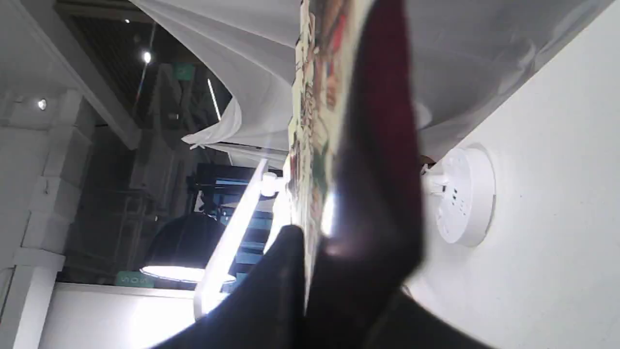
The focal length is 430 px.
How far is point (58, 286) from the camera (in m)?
3.638
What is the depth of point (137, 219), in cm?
510.5
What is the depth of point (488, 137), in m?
0.601
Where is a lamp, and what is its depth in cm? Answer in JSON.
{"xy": [184, 244], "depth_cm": 359.9}
